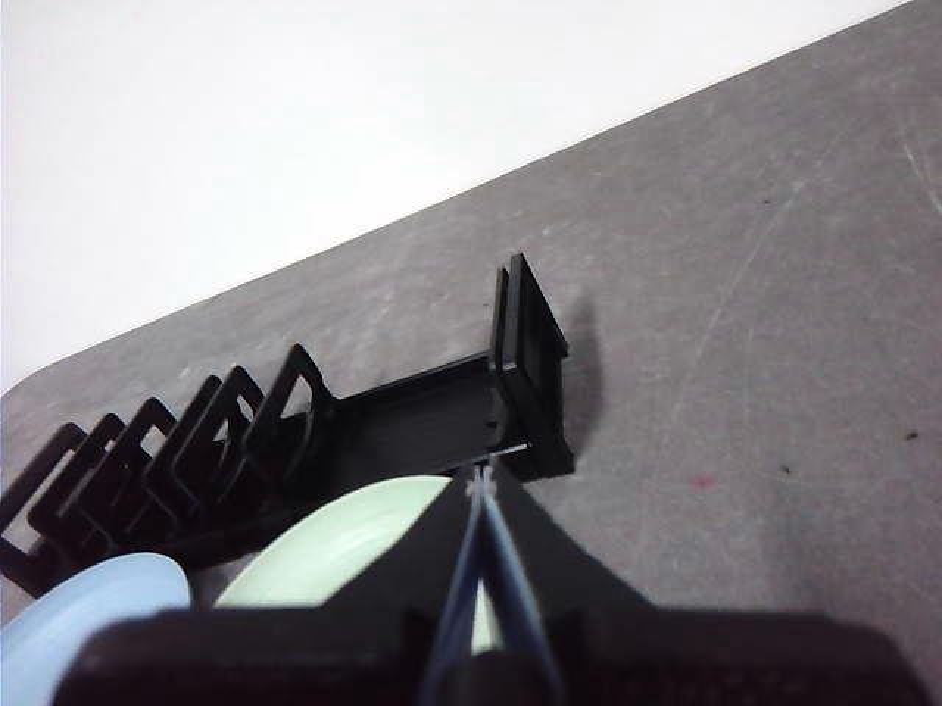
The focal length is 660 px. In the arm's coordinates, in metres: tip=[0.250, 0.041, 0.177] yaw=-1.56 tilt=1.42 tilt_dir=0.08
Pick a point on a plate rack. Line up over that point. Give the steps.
Plate rack: pixel (530, 375)
Going straight down, the gripper lands: below the picture
Offset right in the picture: about -0.015 m
Offset up in the picture: about 0.190 m
Picture right, in the arm's axes = (cos(yaw), sin(yaw)) = (cos(-1.56), sin(-1.56)) = (0.011, -1.000)
Picture up, in the arm's axes = (-sin(yaw), cos(yaw)) = (1.000, 0.011)
Move = offset right * picture right + offset up * picture up = -0.015 * (0.011, -1.000) + 0.190 * (1.000, 0.011) = (0.190, 0.017) m
New position = tip + move = (0.250, 0.041) + (0.190, 0.017) = (0.440, 0.058) m
Length of the move = sqrt(0.190^2 + 0.017^2) = 0.191 m
Lined up before the move (within 0.02 m)? 0.191 >= 0.02, so no
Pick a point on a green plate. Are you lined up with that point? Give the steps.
Green plate: pixel (361, 546)
Going straight down, the gripper lands: below the picture
Offset right in the picture: about -0.124 m
Offset up in the picture: about 0.143 m
Picture right, in the arm's axes = (cos(yaw), sin(yaw)) = (cos(-1.56), sin(-1.56)) = (0.011, -1.000)
Picture up, in the arm's axes = (-sin(yaw), cos(yaw)) = (1.000, 0.011)
Move = offset right * picture right + offset up * picture up = -0.124 * (0.011, -1.000) + 0.143 * (1.000, 0.011) = (0.142, 0.126) m
New position = tip + move = (0.250, 0.041) + (0.142, 0.126) = (0.392, 0.167) m
Length of the move = sqrt(0.142^2 + 0.126^2) = 0.190 m
Lined up (within 0.02 m)? 0.190 >= 0.02, so no
